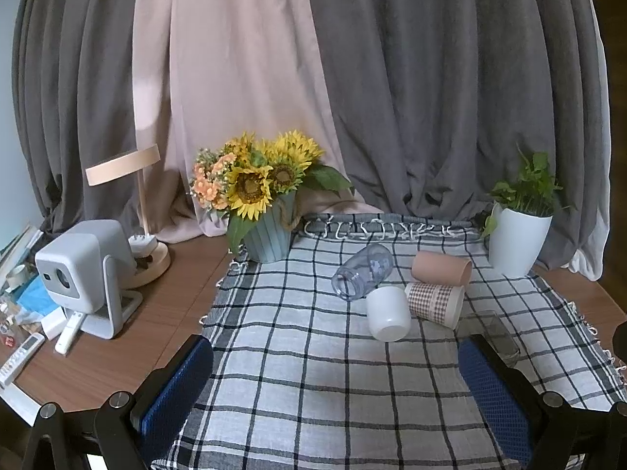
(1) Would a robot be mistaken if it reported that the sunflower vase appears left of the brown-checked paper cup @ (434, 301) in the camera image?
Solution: no
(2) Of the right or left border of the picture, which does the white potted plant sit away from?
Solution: left
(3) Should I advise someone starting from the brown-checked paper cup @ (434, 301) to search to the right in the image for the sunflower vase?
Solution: no
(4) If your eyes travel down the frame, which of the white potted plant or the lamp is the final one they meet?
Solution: the white potted plant
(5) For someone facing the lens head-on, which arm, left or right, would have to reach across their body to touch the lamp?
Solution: left
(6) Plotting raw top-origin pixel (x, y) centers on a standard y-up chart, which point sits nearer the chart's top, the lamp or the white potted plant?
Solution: the white potted plant
